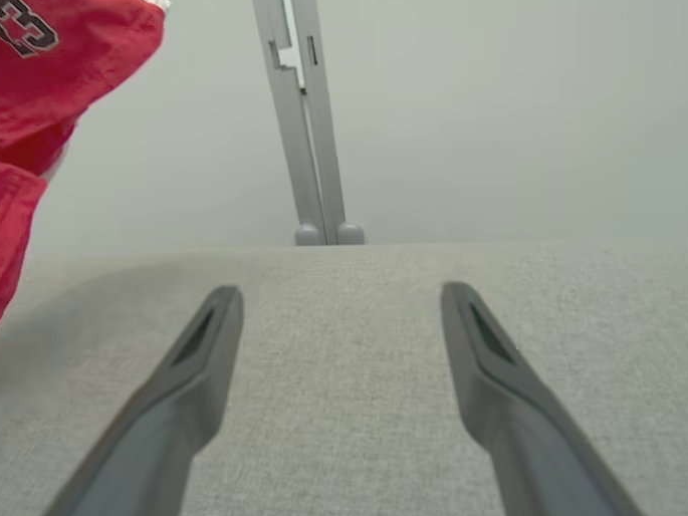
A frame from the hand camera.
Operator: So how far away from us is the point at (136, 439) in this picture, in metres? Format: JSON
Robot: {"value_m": 0.070}
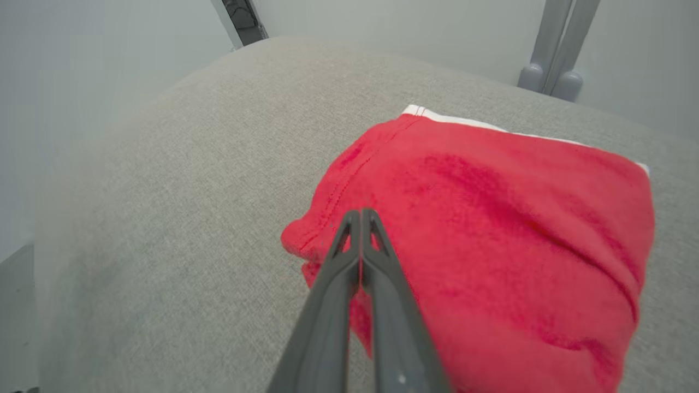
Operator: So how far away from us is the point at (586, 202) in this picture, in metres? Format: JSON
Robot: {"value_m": 0.118}
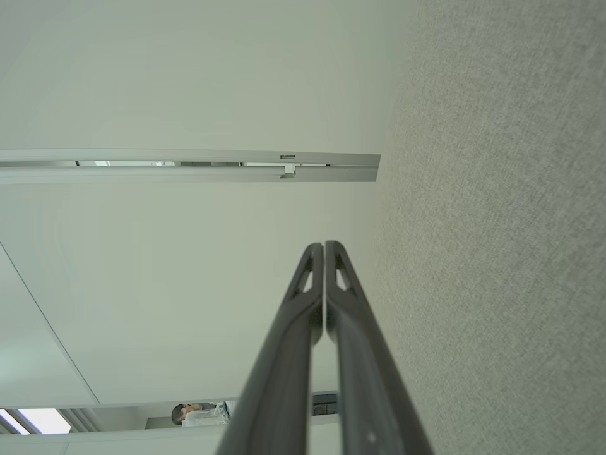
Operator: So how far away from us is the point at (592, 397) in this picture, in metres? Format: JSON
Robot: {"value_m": 0.125}
